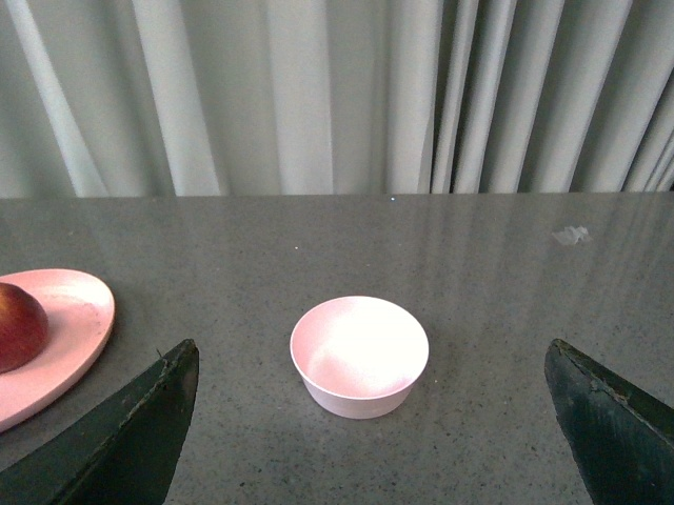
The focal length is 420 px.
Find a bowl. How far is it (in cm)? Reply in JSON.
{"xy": [358, 357], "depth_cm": 40.6}
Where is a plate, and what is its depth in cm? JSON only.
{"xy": [63, 327], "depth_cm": 43.3}
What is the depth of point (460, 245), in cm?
58.0
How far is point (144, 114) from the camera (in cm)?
67.1
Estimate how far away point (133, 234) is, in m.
0.61
